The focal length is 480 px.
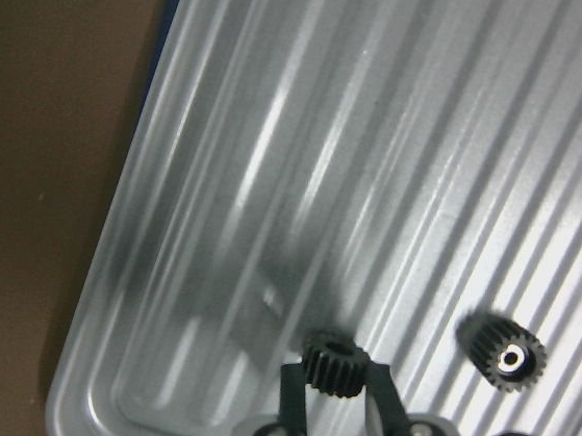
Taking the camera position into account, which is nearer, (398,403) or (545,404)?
(398,403)

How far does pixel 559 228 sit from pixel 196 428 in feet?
0.461

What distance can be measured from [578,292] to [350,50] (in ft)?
0.369

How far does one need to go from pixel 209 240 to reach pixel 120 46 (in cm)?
6.4

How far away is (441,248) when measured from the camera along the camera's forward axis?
0.522ft

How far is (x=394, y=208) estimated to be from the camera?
15.6 centimetres

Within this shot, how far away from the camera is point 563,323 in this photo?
166 millimetres

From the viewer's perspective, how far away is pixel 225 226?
155 millimetres

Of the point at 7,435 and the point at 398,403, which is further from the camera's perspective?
the point at 7,435

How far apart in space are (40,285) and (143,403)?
0.170 feet

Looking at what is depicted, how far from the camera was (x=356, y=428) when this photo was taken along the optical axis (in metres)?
0.170

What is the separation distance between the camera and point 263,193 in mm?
153

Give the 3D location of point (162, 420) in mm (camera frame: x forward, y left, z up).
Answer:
(166, 44, -69)

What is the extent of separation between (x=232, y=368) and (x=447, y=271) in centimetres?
7.9

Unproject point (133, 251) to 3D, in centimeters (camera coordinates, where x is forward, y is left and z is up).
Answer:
(15.3, 4.9, -1.0)

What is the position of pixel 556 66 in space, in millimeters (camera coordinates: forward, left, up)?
(150, -83, 48)

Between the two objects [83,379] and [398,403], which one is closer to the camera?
[398,403]

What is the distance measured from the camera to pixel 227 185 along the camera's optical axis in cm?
15.2

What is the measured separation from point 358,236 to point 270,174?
0.115 ft

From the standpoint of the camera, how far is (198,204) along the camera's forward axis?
0.153 m

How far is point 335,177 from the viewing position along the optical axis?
0.154 meters
